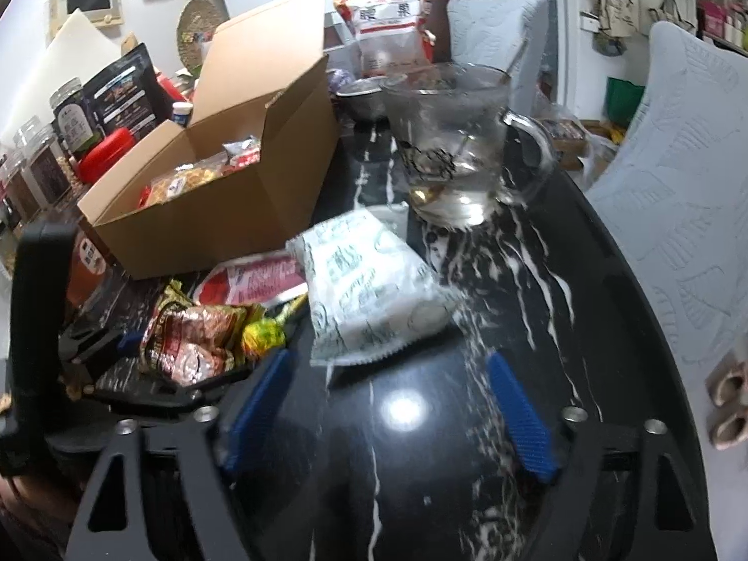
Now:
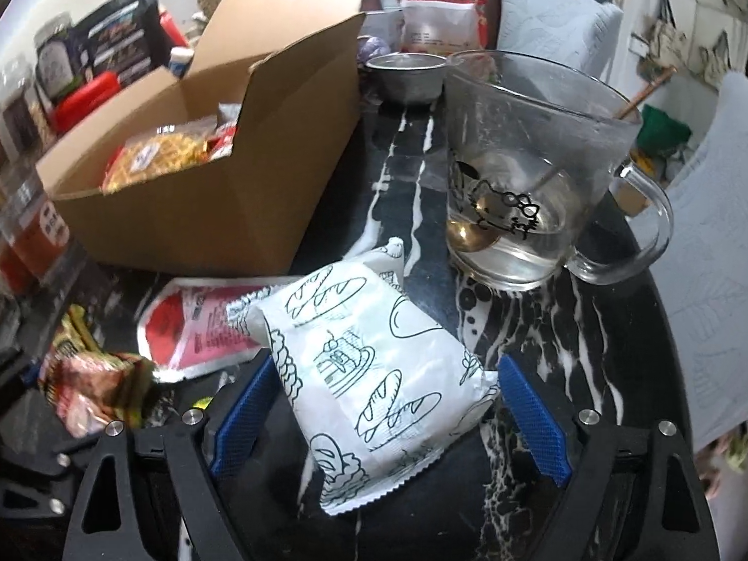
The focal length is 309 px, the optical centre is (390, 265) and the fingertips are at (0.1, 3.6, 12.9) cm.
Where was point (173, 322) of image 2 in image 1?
[221, 290]
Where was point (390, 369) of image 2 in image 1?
[368, 268]
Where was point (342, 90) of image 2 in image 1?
[321, 118]
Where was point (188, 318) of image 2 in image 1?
[232, 285]
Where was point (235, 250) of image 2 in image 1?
[265, 234]
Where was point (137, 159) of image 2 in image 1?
[170, 189]
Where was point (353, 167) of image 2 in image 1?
[339, 176]
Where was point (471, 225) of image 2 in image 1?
[427, 188]
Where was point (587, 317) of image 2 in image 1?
[526, 234]
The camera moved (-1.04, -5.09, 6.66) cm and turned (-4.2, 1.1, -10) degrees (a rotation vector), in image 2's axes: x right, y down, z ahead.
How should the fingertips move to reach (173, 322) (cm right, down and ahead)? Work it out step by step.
In image 1: (221, 290)
Lens distortion: too large to triangulate
Estimated depth ~ 14.9 cm
Right of the camera ~ -12.9 cm
Down from the camera ~ 3.4 cm
Offset = (right, down, depth) - fingertips = (-12.9, 3.4, 14.9) - (0.1, 3.6, 12.9) = (-13.0, -0.2, 2.0) cm
Between the fingers? no
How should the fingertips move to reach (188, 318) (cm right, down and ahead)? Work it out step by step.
In image 1: (232, 285)
Lens distortion: too large to triangulate
Estimated depth ~ 15.0 cm
Right of the camera ~ -11.8 cm
Down from the camera ~ 3.1 cm
Offset = (right, down, depth) - fingertips = (-11.8, 3.1, 15.0) - (0.1, 3.6, 12.9) = (-11.9, -0.5, 2.1) cm
Between the fingers? no
